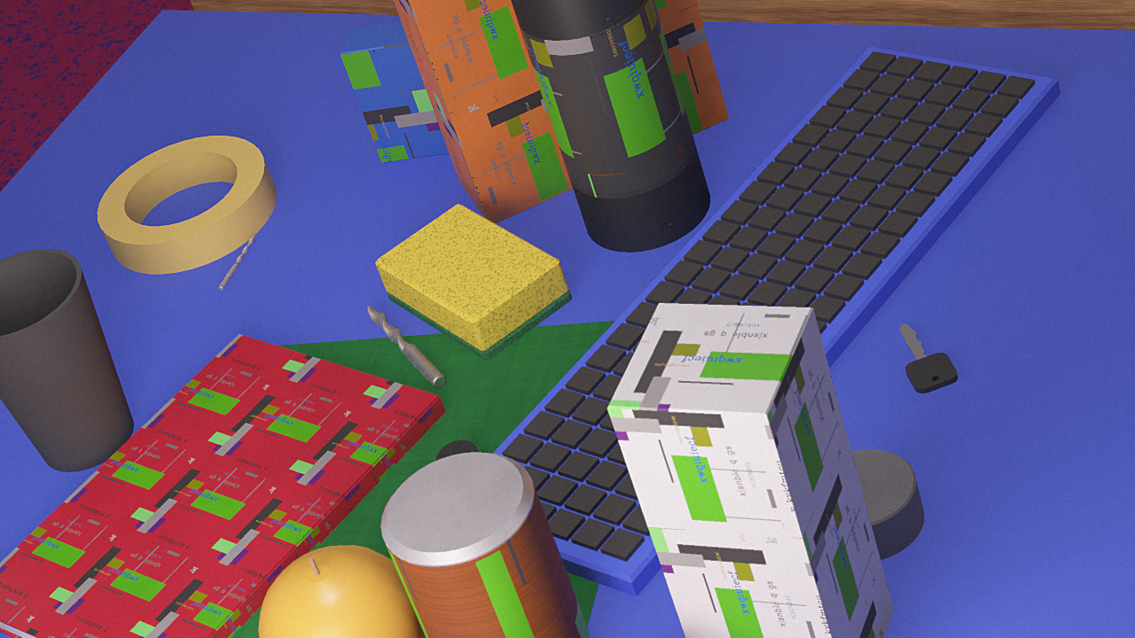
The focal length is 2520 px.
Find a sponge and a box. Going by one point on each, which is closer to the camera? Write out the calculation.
Sponge: at (473, 281), depth ≈ 143.5 cm
Box: at (749, 476), depth ≈ 106.3 cm
Comparison: 106.3 < 143.5
Closer to the camera: box
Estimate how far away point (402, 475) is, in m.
1.367
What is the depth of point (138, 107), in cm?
174.9
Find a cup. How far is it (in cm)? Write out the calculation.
Pixel: (58, 362)
Opposite edges: (14, 255), (87, 469)
Span in pixels = √((87 - 14)² + (469 - 255)²) = 226 px
True span ≈ 12.9 cm
Distance from the camera = focal length · true span / span in pixels = 2520 · 12.9 / 226 = 143.8 cm
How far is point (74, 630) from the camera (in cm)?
132.2
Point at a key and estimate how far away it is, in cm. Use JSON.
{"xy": [927, 367], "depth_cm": 131.6}
